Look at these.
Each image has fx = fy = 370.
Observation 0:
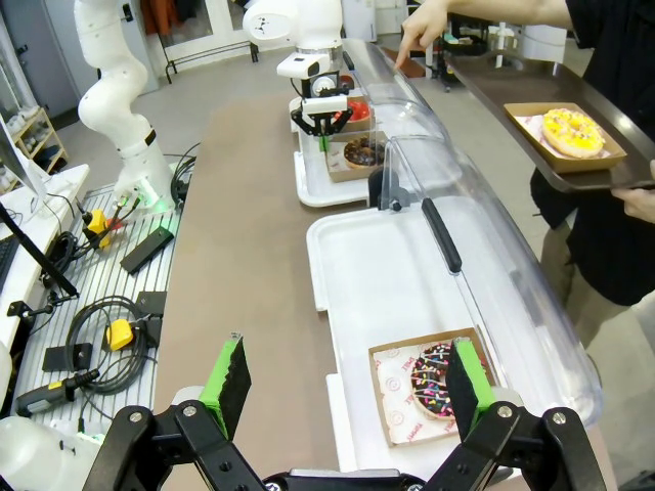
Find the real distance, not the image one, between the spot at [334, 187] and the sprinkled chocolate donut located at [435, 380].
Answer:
approx. 41.8 centimetres
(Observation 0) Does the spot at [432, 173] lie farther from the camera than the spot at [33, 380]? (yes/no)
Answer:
no
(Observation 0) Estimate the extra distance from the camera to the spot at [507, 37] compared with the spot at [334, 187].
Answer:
approx. 179.1 centimetres
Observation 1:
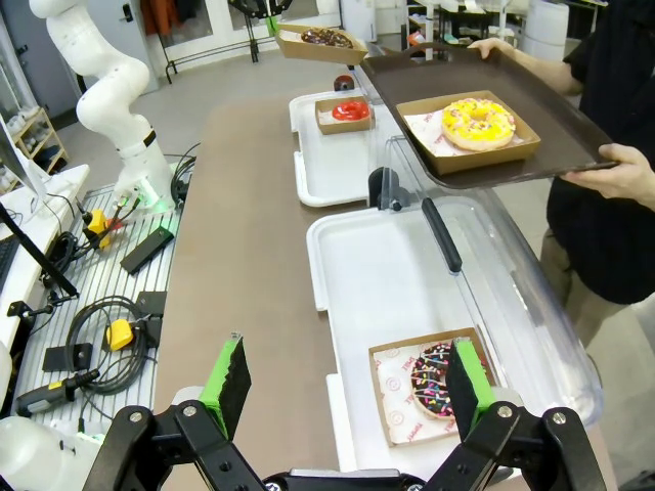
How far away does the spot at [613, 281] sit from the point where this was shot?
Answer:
approx. 56.7 centimetres
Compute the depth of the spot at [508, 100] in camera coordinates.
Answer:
approx. 48.6 centimetres
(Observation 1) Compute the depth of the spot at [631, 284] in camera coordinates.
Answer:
approx. 53.0 centimetres
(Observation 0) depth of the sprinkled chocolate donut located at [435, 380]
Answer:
approx. 40.4 centimetres
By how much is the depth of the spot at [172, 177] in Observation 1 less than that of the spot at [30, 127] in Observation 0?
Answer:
153.9 centimetres
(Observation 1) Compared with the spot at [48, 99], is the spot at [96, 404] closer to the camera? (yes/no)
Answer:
yes
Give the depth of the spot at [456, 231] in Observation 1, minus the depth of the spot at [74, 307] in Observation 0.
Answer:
-40.7 centimetres
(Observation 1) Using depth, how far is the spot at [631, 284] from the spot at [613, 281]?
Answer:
approx. 4.2 centimetres
